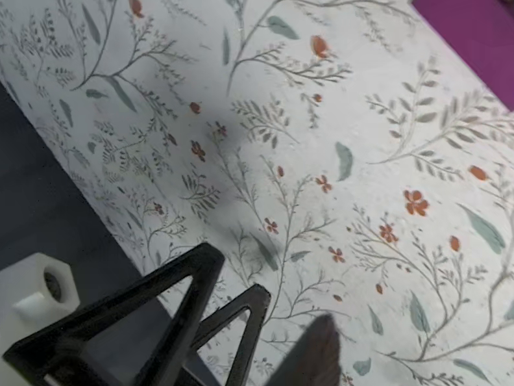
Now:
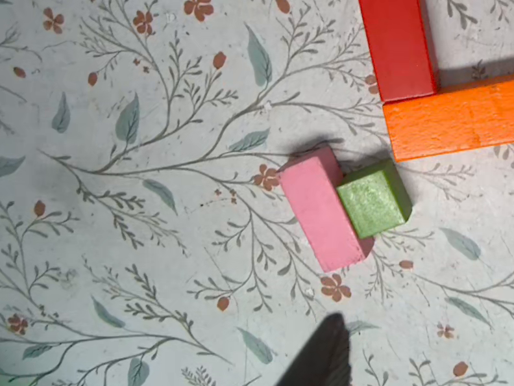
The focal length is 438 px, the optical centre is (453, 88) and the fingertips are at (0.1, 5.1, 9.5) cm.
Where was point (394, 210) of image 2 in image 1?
out of view
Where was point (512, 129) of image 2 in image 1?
out of view
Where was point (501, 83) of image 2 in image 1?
out of view
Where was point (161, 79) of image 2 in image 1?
[422, 274]
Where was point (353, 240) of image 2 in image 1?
out of view
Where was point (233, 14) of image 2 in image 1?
[444, 200]
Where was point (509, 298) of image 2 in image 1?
out of view
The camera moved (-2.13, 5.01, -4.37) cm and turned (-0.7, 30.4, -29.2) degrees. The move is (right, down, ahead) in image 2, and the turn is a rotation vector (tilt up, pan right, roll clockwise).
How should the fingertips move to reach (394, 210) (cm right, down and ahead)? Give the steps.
Same point in image 1: out of view, so can't triangulate
Depth: about 22.8 cm
Right of the camera: about -3.0 cm
Down from the camera: about 5.9 cm
Offset = (right, down, depth) - fingertips = (-3.0, 5.9, 22.8) - (0.1, 5.1, 9.5) = (-3.1, 0.8, 13.3) cm
Would the fingertips close on that exact spot? no
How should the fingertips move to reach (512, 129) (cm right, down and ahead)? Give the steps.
Same point in image 1: out of view, so can't triangulate
Depth: about 20.8 cm
Right of the camera = (x - centre x) * depth / focal length = (512 - 453) * 20.8 / 438 = 2.8 cm
Down from the camera = (y - centre y) * depth / focal length = (129 - 88) * 20.8 / 438 = 1.9 cm
Offset = (right, down, depth) - fingertips = (2.8, 1.9, 20.8) - (0.1, 5.1, 9.5) = (2.7, -3.2, 11.3) cm
Would the fingertips close on that exact spot? no
